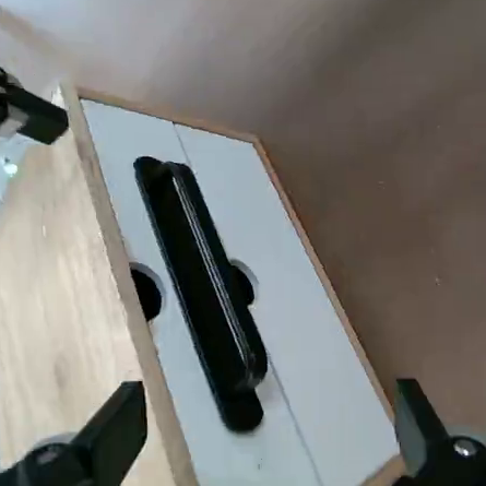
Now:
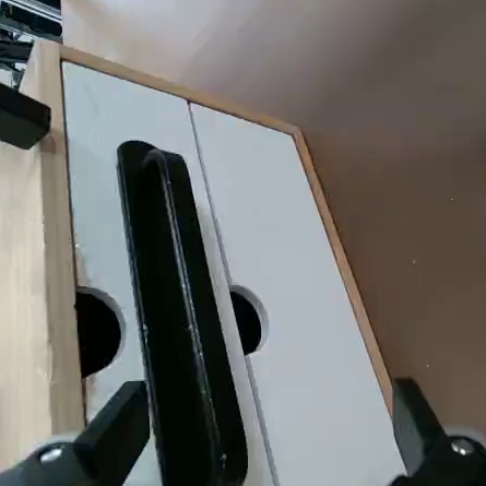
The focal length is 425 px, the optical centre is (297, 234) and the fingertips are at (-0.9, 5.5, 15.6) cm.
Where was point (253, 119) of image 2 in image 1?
[222, 133]
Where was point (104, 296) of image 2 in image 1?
[147, 270]
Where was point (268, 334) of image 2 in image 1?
[258, 293]
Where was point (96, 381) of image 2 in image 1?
[155, 324]
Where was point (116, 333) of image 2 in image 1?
[158, 295]
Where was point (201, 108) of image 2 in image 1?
[184, 127]
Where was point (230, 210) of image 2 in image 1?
[219, 206]
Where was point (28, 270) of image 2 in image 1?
[84, 256]
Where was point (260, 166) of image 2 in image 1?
[234, 170]
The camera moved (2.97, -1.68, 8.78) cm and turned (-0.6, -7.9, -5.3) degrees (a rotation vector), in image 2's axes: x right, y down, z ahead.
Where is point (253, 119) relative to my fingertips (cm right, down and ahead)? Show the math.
Match in image 1: (222, 133)
Lens distortion: small
With the camera's turn undone = (222, 133) rotated by (0.6, 7.9, 5.3) degrees = (291, 126)
Parallax in x = 291 − 253 = 38 px
Pixels from centre = 291 − 297 = -6 px
Depth = (focal length × move right − pixels from centre × move ahead) / parallax = (425 × 2.97 − (-6) × 8.78) / 38 = (1262.25 − (-52.68)) / 38 = 1314.93 / 38 = 34.6 cm
Right of the camera = (x − centre x) × depth / focal length = (253 − 297) × 34.6 / 425 = -3.6 cm
Down from the camera = (y − centre y) × depth / focal length = (119 − 234) × 34.6 / 425 = -9.4 cm
Offset = (right, down, depth) − fingertips = (-3.6, -9.4, 34.6) − (-0.9, 5.5, 15.6) = (-2.7, -14.9, 19.0) cm
Is that point where the fingertips would close? no
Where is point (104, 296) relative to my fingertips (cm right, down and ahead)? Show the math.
Match in image 1: (147, 270)
Lens distortion: small
With the camera's turn undone = (147, 270) rotated by (0.6, 7.9, 5.3) degrees = (208, 253)
Parallax in x = 208 − 104 = 104 px
Pixels from centre = 208 − 297 = -89 px
Depth = (focal length × move right − pixels from centre × move ahead) / parallax = (425 × 2.97 − (-89) × 8.78) / 104 = (1262.25 − (-781.42)) / 104 = 2043.67 / 104 = 19.7 cm
Right of the camera = (x − centre x) × depth / focal length = (104 − 297) × 19.7 / 425 = -8.9 cm
Down from the camera = (y − centre y) × depth / focal length = (296 − 234) × 19.7 / 425 = 2.9 cm
Offset = (right, down, depth) − fingertips = (-8.9, 2.9, 19.7) − (-0.9, 5.5, 15.6) = (-8.0, -2.6, 4.1) cm
Is that point where the fingertips would close? no
